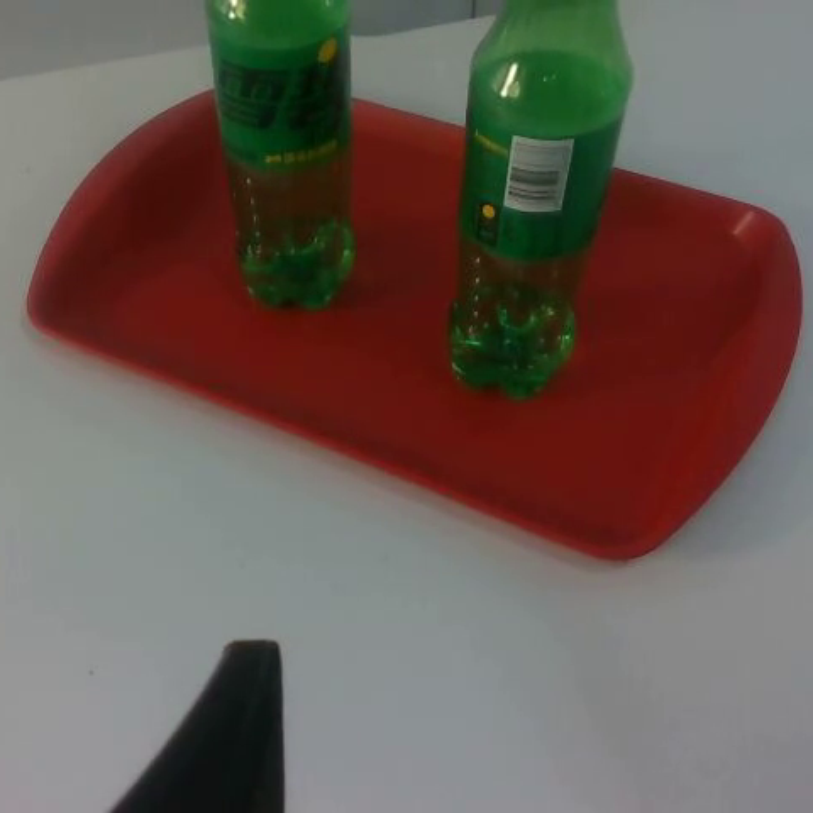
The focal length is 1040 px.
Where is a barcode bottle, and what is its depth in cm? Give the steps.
Pixel: (532, 204)
Edges: (463, 185), (601, 203)
Size in the image = sqrt((601 - 463)**2 + (203 - 185)**2) = 139 px
Actual size ~ 5.6 cm
Depth = focal length * actual size / size in the image = 1040 * 5.6 / 139 = 41.9 cm
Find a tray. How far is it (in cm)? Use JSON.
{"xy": [676, 375], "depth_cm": 51.8}
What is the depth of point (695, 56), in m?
0.701
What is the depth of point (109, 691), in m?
0.422
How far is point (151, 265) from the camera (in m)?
0.584
